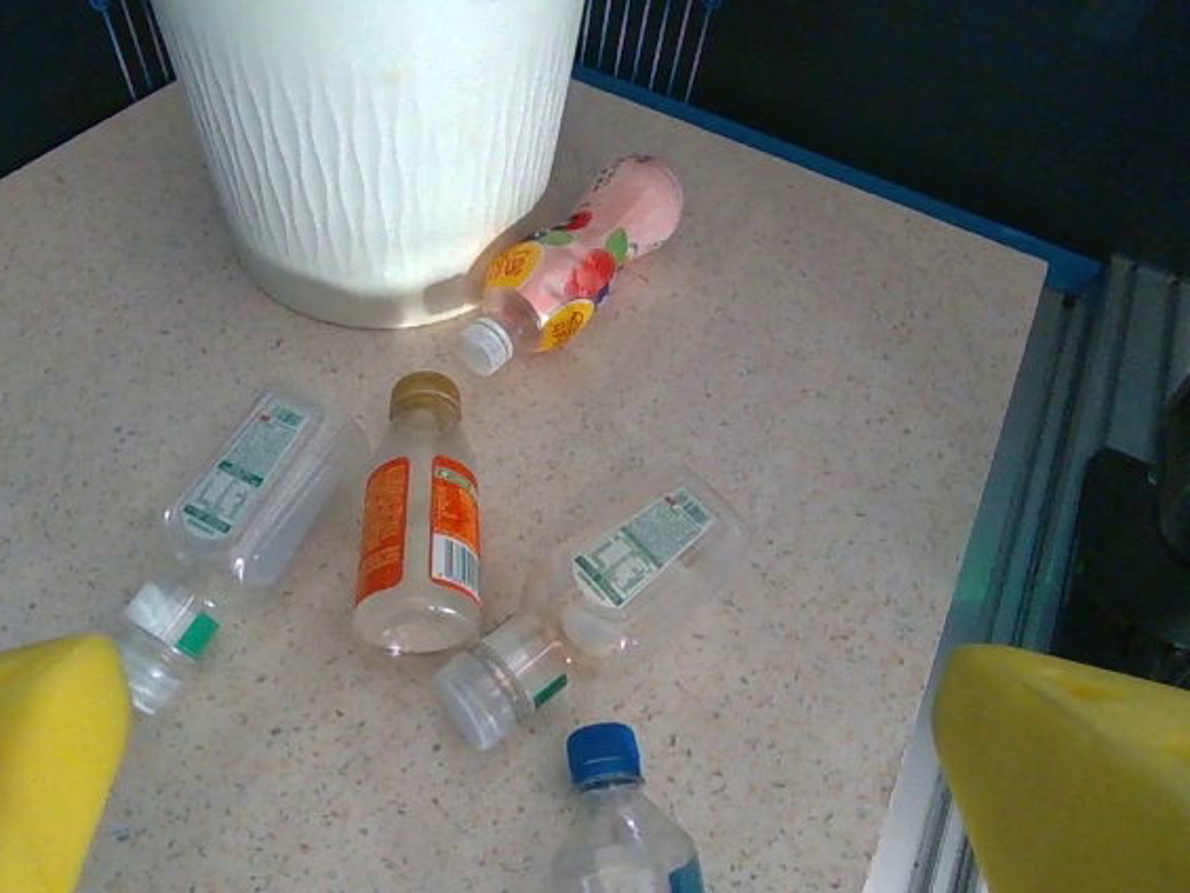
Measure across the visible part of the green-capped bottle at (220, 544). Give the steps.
True span ≈ 5.8 cm
Edges: (173, 506), (269, 584)
Span in pixels = √((269 - 173)² + (584 - 506)²) = 124 px
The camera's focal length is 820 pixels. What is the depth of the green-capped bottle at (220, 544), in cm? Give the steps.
Distance from the camera = focal length · true span / span in pixels = 820 · 5.8 / 124 = 38.4 cm
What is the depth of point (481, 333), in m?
0.481
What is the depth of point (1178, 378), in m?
0.558
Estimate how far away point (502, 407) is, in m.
0.505
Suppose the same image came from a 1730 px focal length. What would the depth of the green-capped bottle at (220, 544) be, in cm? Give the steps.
Distance from the camera = focal length · true span / span in pixels = 1730 · 5.8 / 124 = 80.9 cm
